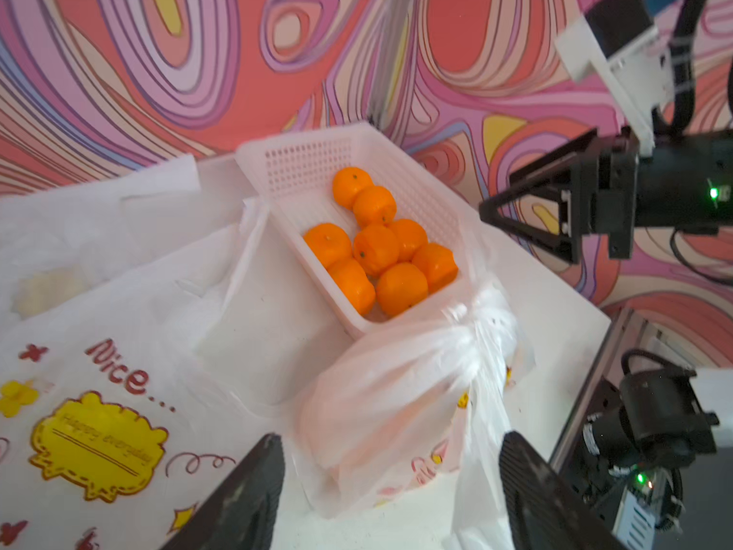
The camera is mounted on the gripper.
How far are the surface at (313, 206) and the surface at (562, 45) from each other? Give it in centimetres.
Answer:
44.9cm.
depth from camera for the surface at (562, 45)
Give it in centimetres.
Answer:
20.0cm.
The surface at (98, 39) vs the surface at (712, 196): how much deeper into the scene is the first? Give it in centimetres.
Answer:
27.3cm.
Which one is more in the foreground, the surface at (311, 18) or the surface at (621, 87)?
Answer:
The surface at (621, 87).
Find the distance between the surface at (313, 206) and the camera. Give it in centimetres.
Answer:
59.0cm.
